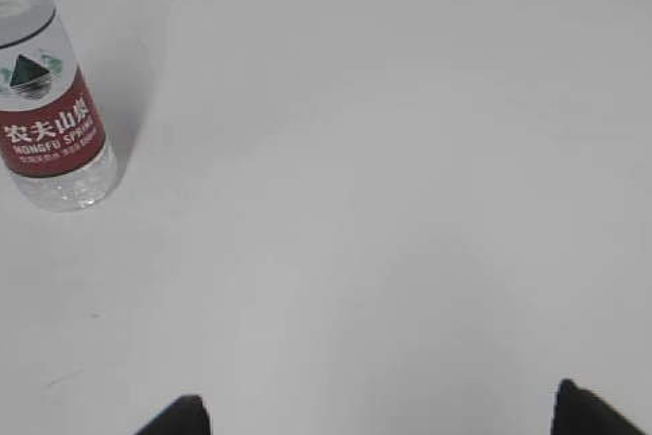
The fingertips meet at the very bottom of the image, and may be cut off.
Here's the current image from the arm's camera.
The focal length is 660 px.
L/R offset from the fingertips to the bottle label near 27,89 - 0.19 m to the left.
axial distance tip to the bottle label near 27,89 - 0.28 m.
